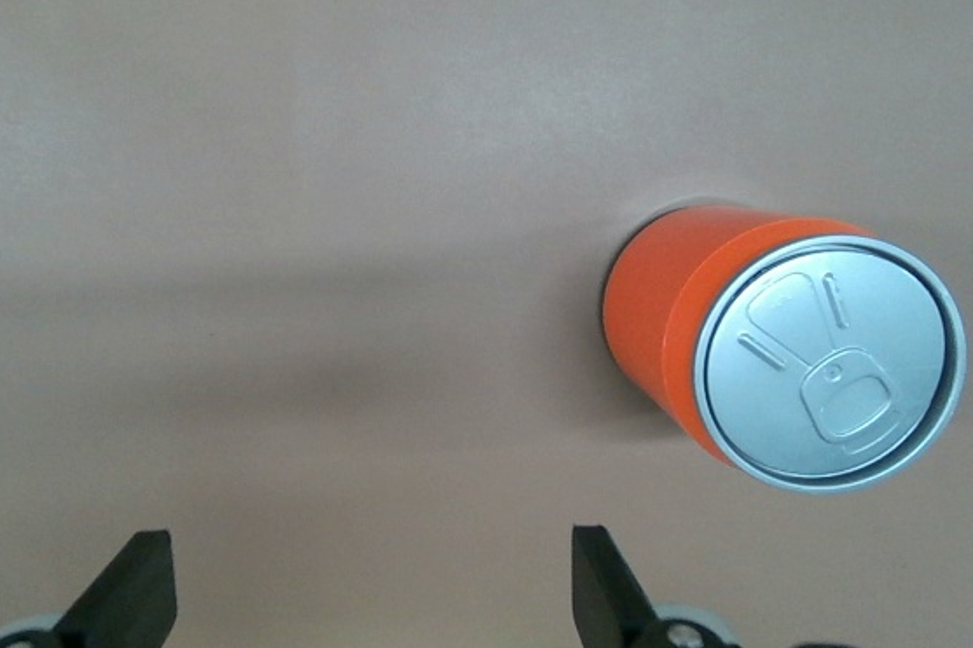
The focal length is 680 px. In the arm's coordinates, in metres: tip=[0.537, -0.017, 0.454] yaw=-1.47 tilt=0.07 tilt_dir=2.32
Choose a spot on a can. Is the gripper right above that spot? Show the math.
Can: at (779, 360)
Spot straight below the gripper: (429, 277)
Gap right in the image ≈ 0.222 m
Gap up in the image ≈ -0.024 m
Image right, in the arm's axes = (cos(yaw), sin(yaw)) = (cos(-1.47), sin(-1.47)) = (0.101, -0.995)
Image up, in the arm's axes = (-sin(yaw), cos(yaw)) = (0.995, 0.101)
Move = gap right × image right + gap up × image up = 0.222 × (0.101, -0.995) + (-0.024) × (0.995, 0.101) = (-0.001, -0.223) m
Target = tip + move = (0.537, -0.017) + (-0.001, -0.223) = (0.536, -0.240) m
Distance to move = √((-0.001)² + (-0.223)²) = 0.223 m
Lined up (within 0.02 m)? 0.223 ≥ 0.02, so no
